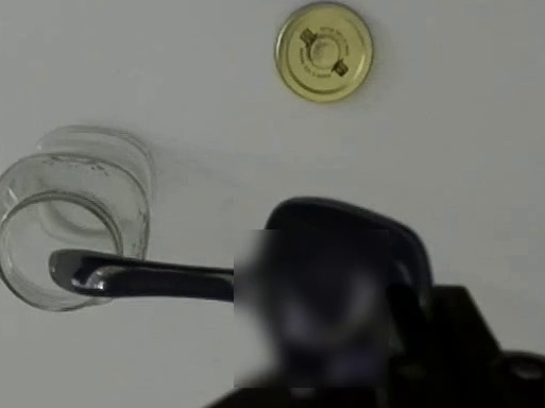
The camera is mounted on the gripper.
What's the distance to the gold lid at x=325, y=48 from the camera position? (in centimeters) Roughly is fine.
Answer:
Its depth is about 53cm.
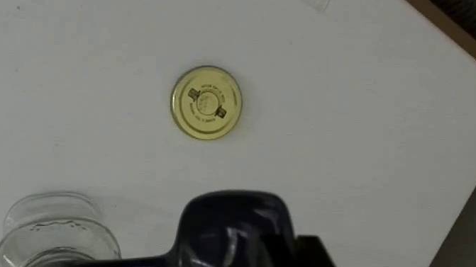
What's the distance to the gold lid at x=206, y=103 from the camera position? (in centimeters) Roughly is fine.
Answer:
Its depth is about 47cm.
